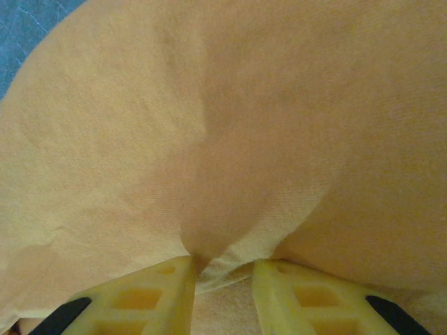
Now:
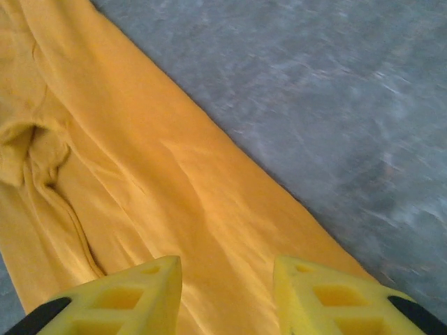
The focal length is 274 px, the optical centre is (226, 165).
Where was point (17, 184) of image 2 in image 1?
out of view
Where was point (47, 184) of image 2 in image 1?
out of view
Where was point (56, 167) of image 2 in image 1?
out of view
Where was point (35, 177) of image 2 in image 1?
out of view
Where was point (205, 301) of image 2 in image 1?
out of view
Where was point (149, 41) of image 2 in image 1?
out of view
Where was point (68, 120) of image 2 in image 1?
out of view
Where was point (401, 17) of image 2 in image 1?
out of view
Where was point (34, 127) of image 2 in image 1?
out of view
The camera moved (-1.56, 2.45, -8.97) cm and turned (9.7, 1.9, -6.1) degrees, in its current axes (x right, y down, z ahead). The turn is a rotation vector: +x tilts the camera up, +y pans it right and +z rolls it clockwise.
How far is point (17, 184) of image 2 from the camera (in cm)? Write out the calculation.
Match in image 1: out of view, so can't triangulate
Depth ~ 26.3 cm
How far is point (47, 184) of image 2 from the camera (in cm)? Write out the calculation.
Match in image 1: out of view, so can't triangulate
Depth ~ 25.0 cm
